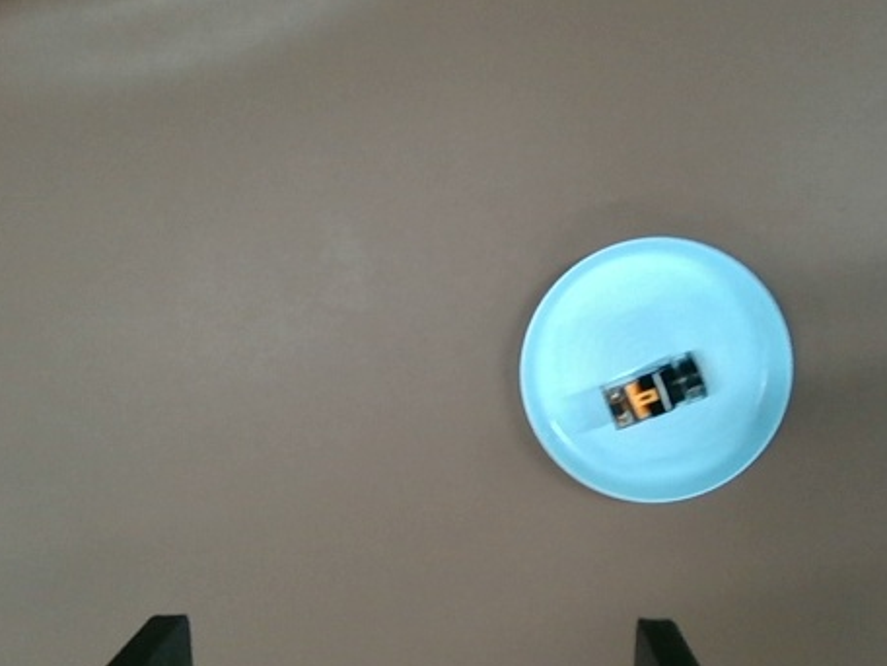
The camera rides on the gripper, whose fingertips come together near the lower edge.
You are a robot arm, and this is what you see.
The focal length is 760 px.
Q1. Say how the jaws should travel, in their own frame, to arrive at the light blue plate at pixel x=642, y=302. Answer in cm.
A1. 13.8 to the right; 8.0 up; 37.7 forward

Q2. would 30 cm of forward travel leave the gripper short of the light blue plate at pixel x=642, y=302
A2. yes

